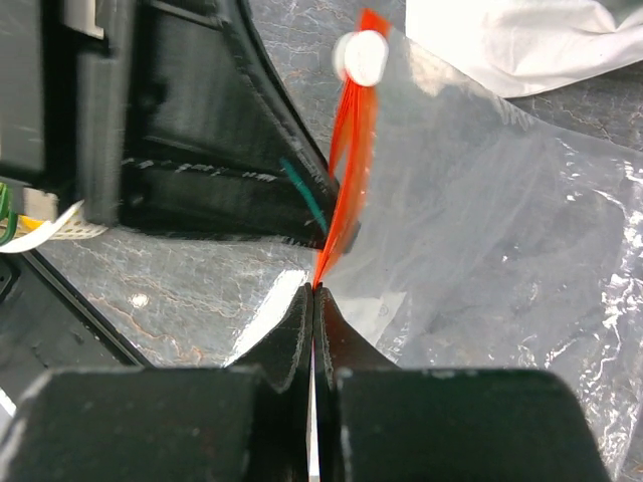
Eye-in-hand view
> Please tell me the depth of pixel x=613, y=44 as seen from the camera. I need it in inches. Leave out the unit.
10.2
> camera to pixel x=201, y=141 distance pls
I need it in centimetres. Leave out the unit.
11.4
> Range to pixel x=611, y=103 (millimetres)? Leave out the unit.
298
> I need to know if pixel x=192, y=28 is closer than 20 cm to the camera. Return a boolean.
True
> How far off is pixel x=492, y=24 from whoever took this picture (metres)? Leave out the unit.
0.293
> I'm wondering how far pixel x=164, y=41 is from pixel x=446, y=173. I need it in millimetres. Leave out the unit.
270
